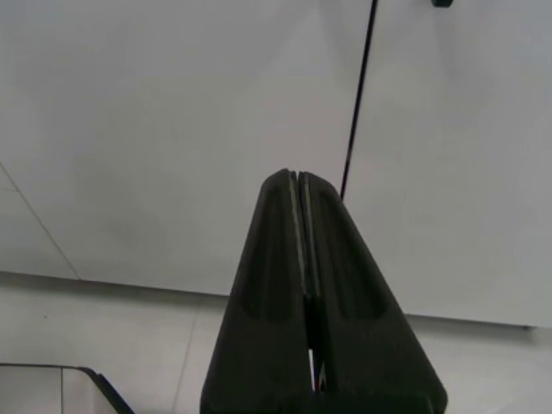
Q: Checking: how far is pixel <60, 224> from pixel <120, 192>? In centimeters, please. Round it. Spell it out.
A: Twelve centimetres.
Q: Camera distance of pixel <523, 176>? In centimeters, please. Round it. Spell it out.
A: Forty-one centimetres.
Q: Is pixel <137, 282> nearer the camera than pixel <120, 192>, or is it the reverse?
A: Pixel <120, 192>.
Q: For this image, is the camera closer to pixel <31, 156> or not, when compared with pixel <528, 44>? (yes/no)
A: No.
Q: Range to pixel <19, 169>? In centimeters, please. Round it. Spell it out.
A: Forty-six centimetres.
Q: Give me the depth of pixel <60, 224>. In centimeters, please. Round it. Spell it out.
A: Fifty-four centimetres.
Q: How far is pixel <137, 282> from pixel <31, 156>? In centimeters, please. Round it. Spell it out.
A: Twenty-six centimetres.
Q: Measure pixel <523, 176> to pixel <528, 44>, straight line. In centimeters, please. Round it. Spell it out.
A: Fifteen centimetres.
